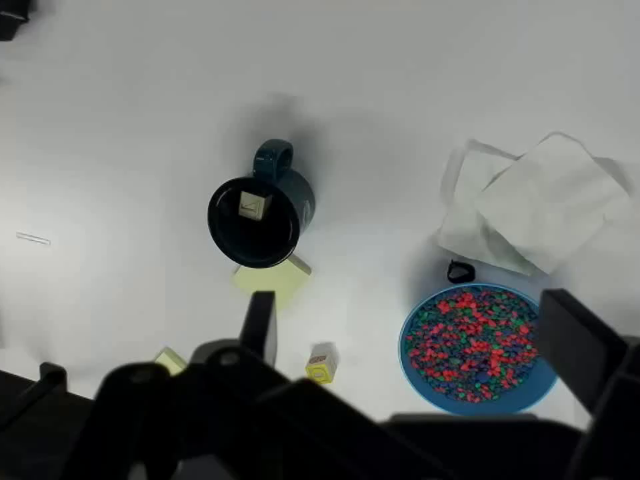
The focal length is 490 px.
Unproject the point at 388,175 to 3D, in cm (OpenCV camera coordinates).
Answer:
(7.9, -7.4, 56.6)

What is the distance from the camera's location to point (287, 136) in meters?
0.580

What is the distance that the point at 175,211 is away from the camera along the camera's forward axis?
65.4 cm

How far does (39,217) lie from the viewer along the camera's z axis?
717mm

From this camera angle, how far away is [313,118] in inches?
22.20

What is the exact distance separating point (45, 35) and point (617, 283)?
0.741 m

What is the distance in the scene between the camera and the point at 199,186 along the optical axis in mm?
632

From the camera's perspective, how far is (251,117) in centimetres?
58.2

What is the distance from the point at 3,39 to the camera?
604mm

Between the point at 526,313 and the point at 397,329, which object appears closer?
the point at 526,313

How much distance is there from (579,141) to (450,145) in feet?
0.422

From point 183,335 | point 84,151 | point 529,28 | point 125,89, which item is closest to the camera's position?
point 529,28

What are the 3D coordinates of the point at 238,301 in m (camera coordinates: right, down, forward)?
(-0.114, 0.086, 0.682)

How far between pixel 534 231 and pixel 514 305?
8.7cm

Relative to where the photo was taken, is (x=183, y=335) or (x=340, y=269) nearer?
(x=340, y=269)

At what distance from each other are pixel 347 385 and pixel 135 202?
0.387 metres

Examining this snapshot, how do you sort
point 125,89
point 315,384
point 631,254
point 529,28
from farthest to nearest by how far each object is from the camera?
point 125,89 → point 631,254 → point 529,28 → point 315,384

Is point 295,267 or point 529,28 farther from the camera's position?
point 295,267

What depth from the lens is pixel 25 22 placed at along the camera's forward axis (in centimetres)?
60.8

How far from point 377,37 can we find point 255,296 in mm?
441

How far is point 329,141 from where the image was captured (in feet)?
1.868

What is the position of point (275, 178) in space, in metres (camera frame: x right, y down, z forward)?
(-0.047, -0.065, 0.513)

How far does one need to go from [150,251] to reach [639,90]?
60.9 cm
